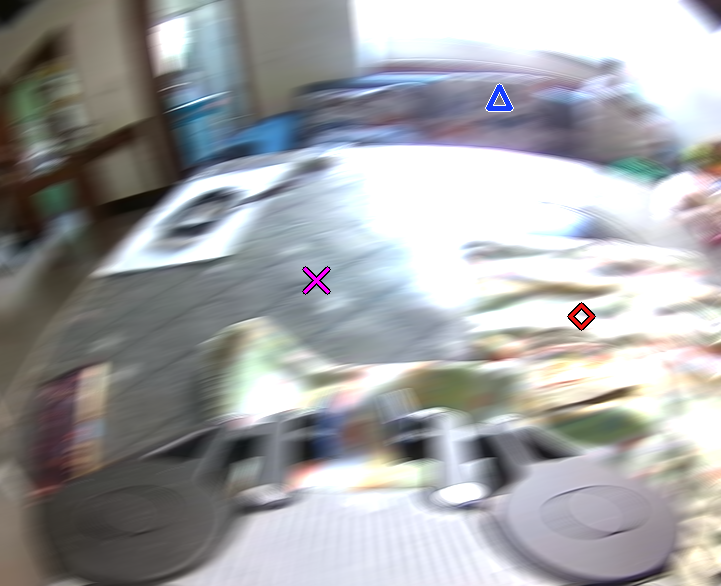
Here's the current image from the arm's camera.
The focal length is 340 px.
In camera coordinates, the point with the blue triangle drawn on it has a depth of 140.8 centimeters.
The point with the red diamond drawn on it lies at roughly 24.4 centimeters from the camera.
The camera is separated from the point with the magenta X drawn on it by 30.6 centimeters.
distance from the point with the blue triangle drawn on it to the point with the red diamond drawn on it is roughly 173.8 centimeters
